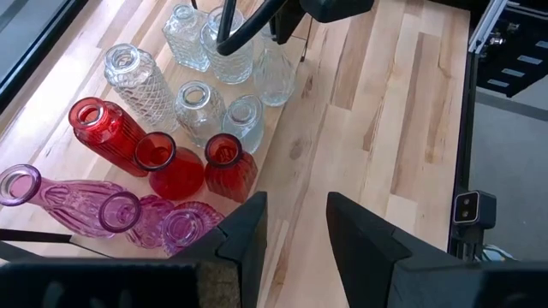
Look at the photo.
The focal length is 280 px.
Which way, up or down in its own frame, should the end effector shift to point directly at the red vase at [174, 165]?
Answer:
Down.
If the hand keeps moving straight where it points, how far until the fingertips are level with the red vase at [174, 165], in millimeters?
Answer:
181 mm.
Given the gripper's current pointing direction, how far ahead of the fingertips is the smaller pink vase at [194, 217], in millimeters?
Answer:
118 mm.
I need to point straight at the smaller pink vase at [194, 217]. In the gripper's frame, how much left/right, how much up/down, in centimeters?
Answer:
8.3 cm left, 8.1 cm down.
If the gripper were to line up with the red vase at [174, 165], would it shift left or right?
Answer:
Left.
